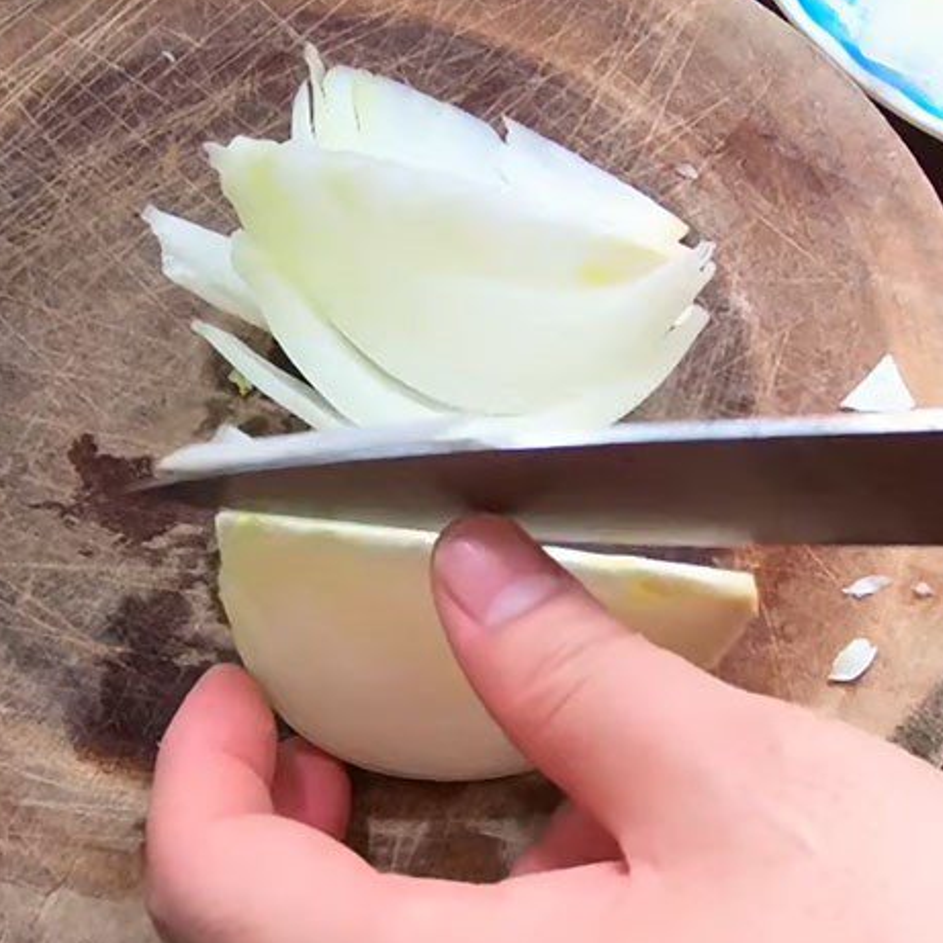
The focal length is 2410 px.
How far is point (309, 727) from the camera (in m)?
0.41
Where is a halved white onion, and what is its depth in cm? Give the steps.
Pixel: (397, 645)
Endpoints: (234, 637), (737, 637)
Size in the image = 737 - 234 = 503 px
True size ~ 8.5 cm
Depth = focal length * true size / size in the image = 2410 * 8.5 / 503 = 40.7 cm
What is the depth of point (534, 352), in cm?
42.3
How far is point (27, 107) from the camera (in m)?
0.47
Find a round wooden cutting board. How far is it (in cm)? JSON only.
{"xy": [46, 363], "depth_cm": 45.0}
